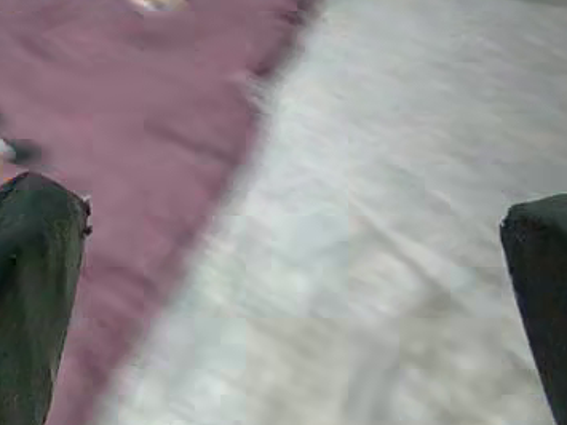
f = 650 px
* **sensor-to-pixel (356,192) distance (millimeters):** 696
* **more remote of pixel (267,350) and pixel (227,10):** pixel (227,10)
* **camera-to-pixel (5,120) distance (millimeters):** 711
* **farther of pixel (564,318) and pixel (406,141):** pixel (406,141)
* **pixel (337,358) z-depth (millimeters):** 521
